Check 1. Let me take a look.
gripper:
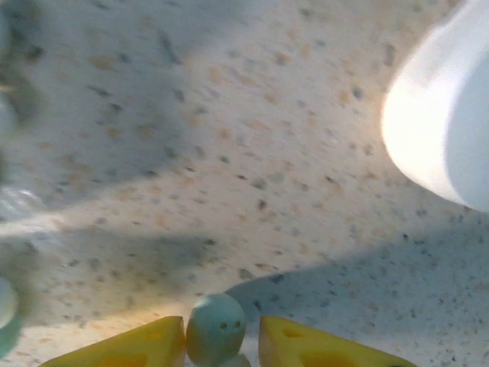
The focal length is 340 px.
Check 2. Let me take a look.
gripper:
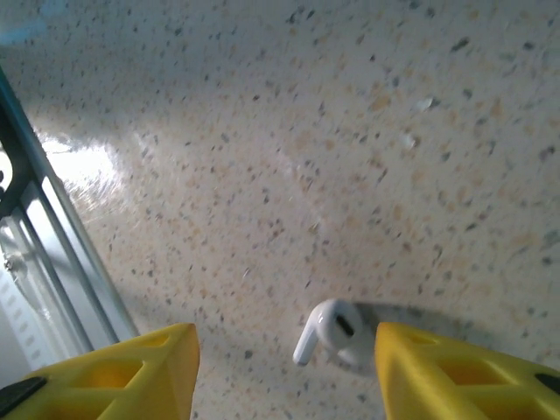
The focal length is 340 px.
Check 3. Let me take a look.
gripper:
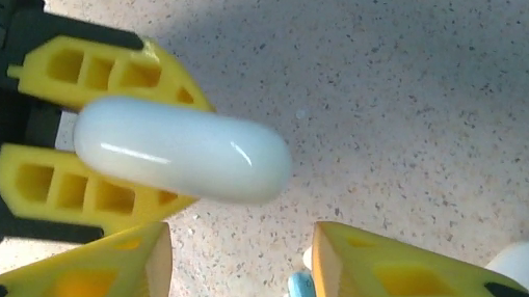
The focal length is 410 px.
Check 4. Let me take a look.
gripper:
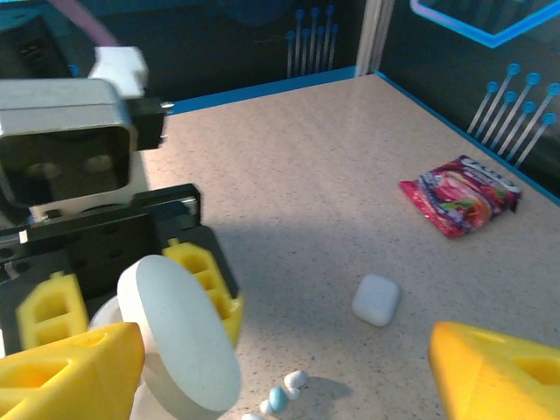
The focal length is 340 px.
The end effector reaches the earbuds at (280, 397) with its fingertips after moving 0 inches to the left, 9 inches down and 5 inches forward.
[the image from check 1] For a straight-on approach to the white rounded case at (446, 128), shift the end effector 2 inches to the right and 2 inches up.
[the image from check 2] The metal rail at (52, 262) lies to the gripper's left.
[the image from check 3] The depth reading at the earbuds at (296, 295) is 10 inches.
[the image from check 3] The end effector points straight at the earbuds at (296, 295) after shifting 1 inch to the right and 6 inches down.
